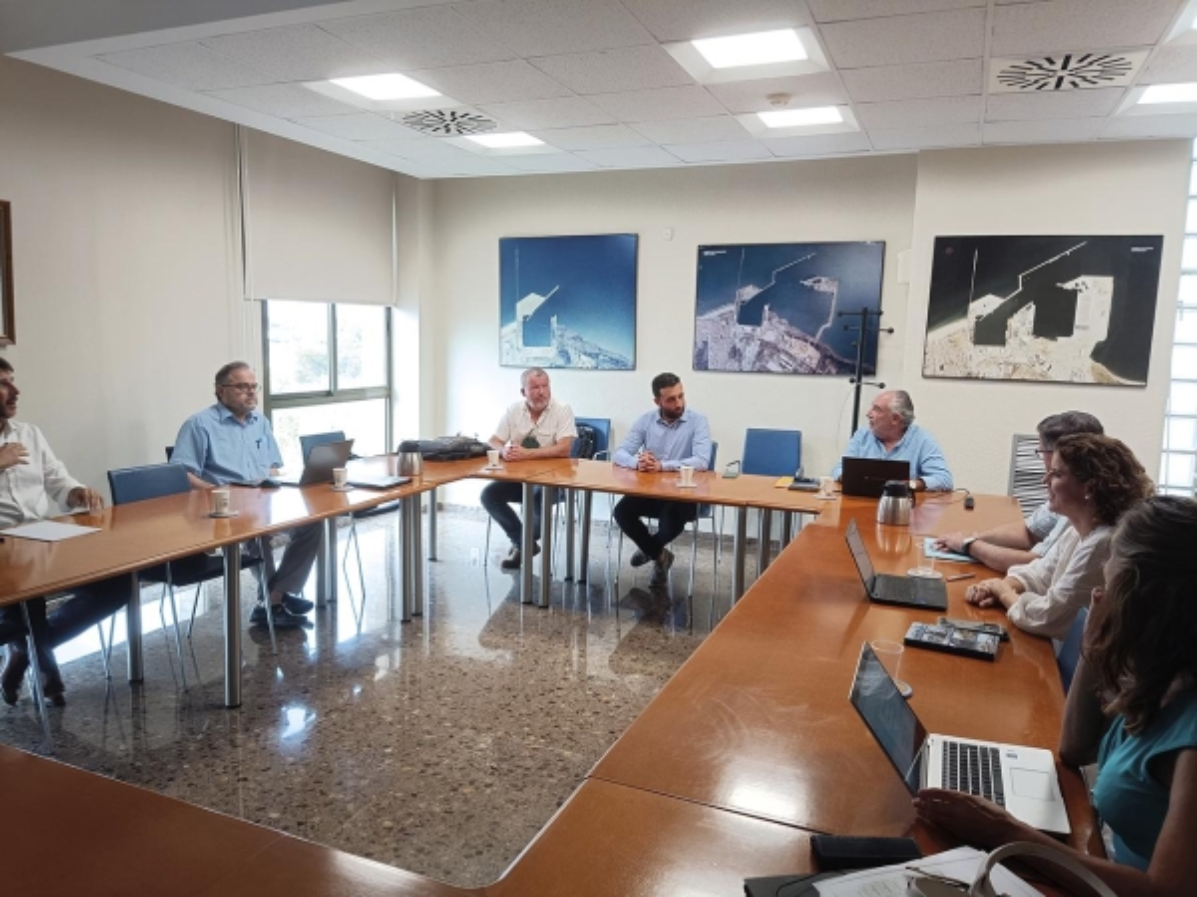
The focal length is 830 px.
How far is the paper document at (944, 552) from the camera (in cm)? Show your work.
Edge pixels: (922, 549), (973, 558)
Physical size ≈ 19.2 cm
Size in pixels = √((973 - 922)² + (558 - 549)²) = 52 px
Distance from the camera = focal length · physical size / size in pixels = 830 · 19.2 / 52 = 306.5 cm
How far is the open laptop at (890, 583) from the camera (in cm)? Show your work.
Edge pixels: (847, 544), (947, 607)
Physical size ≈ 37.0 cm
Size in pixels = √((947 - 847)² + (607 - 544)²) = 118 px
Distance from the camera = focal length · physical size / size in pixels = 830 · 37.0 / 118 = 260.3 cm
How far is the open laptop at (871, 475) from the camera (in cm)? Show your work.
Edge pixels: (840, 476), (910, 480)
Physical size ≈ 35.0 cm
Size in pixels = √((910 - 840)² + (480 - 476)²) = 70 px
Distance from the camera = focal length · physical size / size in pixels = 830 · 35.0 / 70 = 415.0 cm
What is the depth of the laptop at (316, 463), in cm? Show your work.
Edge pixels: (280, 484), (352, 440)
Physical size ≈ 42.5 cm
Size in pixels = √((352 - 280)² + (484 - 440)²) = 84 px
Distance from the camera = focal length · physical size / size in pixels = 830 · 42.5 / 84 = 419.9 cm
